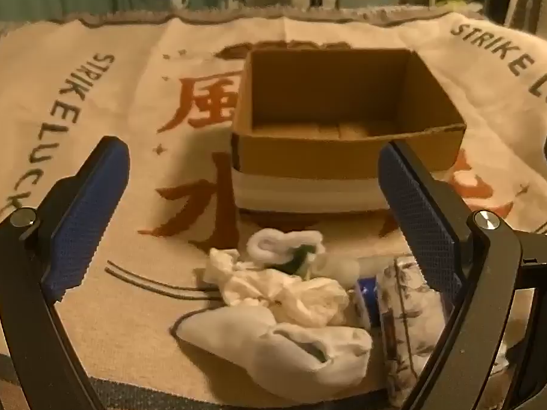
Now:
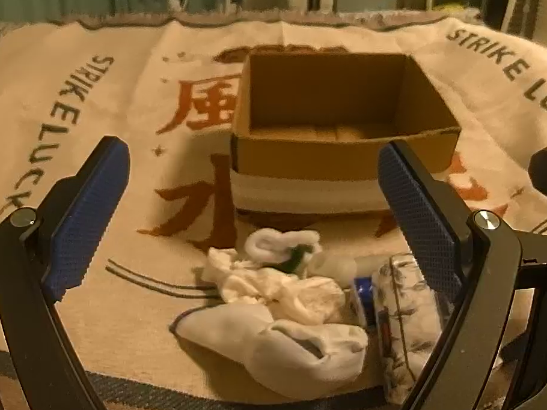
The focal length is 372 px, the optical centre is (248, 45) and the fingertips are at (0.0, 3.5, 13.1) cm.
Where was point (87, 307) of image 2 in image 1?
[85, 310]
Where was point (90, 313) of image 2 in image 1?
[88, 316]
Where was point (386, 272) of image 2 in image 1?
[391, 274]
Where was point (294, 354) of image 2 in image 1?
[296, 358]
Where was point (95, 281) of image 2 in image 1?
[95, 283]
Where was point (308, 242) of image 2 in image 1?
[311, 242]
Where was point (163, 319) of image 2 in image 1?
[164, 321]
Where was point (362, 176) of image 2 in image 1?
[365, 174]
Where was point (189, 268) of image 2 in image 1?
[190, 269]
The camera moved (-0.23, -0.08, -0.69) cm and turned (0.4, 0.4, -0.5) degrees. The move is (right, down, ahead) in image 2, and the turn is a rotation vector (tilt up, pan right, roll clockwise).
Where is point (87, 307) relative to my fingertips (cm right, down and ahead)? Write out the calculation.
In image 1: (85, 310)
Lens distortion: too large to triangulate
Estimated depth ≈ 21.1 cm
Right of the camera ≈ -12.3 cm
Down from the camera ≈ 20.1 cm
Offset = (right, down, depth) - fingertips = (-12.3, 20.1, 21.1) - (0.0, 3.5, 13.1) = (-12.3, 16.6, 8.0) cm
Between the fingers? no
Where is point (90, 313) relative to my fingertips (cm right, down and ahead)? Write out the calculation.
In image 1: (88, 316)
Lens distortion: too large to triangulate
Estimated depth ≈ 20.7 cm
Right of the camera ≈ -11.9 cm
Down from the camera ≈ 20.3 cm
Offset = (right, down, depth) - fingertips = (-11.9, 20.3, 20.7) - (0.0, 3.5, 13.1) = (-11.9, 16.8, 7.6) cm
Between the fingers? no
